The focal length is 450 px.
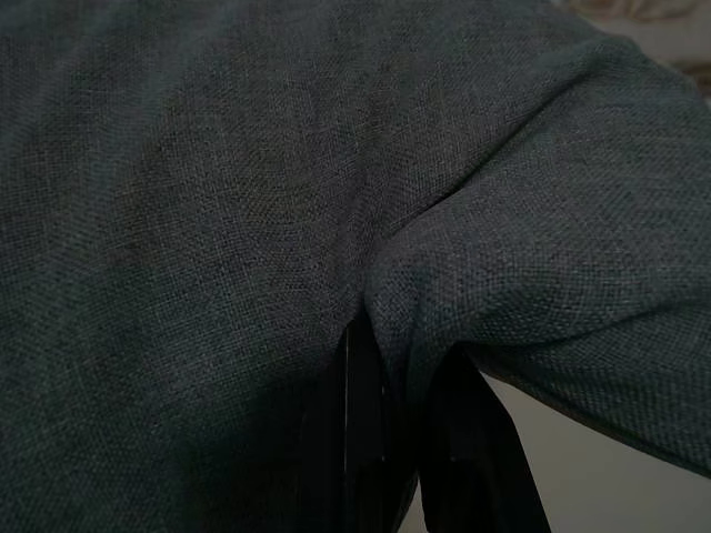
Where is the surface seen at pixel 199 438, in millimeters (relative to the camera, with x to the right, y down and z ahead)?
(-29, 33, 83)

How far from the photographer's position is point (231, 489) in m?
0.085

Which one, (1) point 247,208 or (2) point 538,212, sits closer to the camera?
(2) point 538,212

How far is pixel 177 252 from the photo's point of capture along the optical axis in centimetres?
9.1

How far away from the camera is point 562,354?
0.076m

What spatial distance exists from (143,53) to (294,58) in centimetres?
3.8

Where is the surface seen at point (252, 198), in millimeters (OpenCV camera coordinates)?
(-23, -14, 98)

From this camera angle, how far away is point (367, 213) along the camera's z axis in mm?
101

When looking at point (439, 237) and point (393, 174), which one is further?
point (393, 174)

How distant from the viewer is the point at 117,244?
0.088 m

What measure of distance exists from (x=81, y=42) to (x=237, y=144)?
0.174 ft

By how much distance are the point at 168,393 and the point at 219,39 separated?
0.087 m

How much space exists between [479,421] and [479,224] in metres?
0.031

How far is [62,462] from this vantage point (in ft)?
0.247

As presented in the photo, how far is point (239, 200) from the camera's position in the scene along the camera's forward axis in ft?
0.318

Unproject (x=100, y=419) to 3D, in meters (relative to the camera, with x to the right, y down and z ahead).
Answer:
(-0.045, 0.028, 0.079)

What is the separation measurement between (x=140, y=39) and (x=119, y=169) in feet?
0.143

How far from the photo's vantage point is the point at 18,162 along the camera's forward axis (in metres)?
0.095

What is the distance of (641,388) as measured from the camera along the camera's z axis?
72 mm

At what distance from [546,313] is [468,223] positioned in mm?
19

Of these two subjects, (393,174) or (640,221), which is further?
(393,174)
